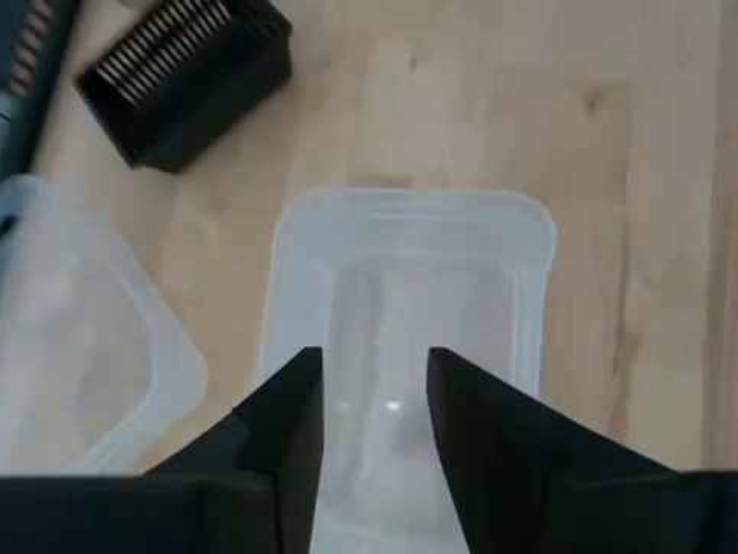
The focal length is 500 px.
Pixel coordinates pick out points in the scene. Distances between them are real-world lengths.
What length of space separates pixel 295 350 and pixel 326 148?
153mm

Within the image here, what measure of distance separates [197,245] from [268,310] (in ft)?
0.27

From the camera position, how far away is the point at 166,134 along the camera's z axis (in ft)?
1.15

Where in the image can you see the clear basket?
(408, 333)

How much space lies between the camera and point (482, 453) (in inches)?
3.13

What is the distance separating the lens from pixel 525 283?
1.075ft

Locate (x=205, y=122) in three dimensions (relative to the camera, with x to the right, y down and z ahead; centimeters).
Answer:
(-12.4, -11.7, 37.1)

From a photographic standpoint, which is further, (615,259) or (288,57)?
(288,57)

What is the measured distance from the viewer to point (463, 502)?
0.09 m

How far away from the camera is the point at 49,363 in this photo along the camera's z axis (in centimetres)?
39.2

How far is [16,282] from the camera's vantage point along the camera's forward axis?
16.38 inches

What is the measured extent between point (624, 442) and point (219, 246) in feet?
0.99

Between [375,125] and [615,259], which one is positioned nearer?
[615,259]

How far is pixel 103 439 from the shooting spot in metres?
0.37

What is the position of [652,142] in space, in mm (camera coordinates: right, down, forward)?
(180, -86, 330)

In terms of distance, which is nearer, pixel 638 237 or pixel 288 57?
pixel 638 237

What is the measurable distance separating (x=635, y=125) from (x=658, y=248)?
83 mm

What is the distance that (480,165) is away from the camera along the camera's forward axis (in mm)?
350
